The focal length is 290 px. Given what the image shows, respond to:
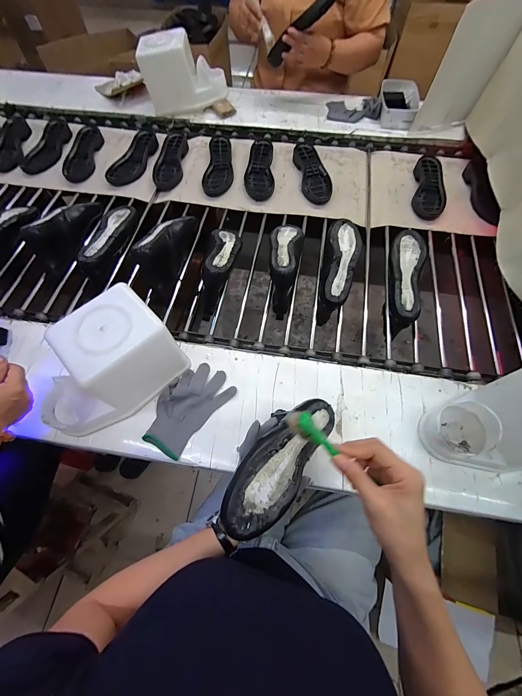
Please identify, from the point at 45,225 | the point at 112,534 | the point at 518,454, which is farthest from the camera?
the point at 112,534

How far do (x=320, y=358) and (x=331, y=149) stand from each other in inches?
31.35

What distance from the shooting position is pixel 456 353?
65.7 centimetres

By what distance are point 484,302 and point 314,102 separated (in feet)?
3.047

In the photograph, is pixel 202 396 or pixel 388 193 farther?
pixel 388 193

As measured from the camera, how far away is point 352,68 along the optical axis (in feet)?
3.289

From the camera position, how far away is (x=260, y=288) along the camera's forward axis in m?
0.931

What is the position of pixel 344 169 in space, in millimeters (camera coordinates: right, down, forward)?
(268, -570, 927)

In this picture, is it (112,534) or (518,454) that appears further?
(112,534)

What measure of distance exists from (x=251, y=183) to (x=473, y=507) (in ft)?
3.112

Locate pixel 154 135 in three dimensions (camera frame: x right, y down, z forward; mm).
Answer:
(-355, -707, 965)

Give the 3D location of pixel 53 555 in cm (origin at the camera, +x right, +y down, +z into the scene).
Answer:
(-59.9, 59.9, 84.0)

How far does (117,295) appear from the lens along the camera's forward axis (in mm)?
475

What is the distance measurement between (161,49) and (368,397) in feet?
3.853

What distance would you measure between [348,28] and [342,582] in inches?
62.66

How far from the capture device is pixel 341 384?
0.574m

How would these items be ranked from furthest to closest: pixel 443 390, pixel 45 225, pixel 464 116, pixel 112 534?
pixel 112 534 > pixel 464 116 > pixel 45 225 > pixel 443 390

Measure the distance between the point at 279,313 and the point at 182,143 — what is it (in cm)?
70.7

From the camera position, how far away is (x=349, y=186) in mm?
891

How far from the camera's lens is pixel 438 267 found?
0.769 meters

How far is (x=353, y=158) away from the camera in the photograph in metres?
0.959

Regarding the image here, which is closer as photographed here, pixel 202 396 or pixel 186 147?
pixel 202 396

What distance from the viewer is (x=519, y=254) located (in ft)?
2.144
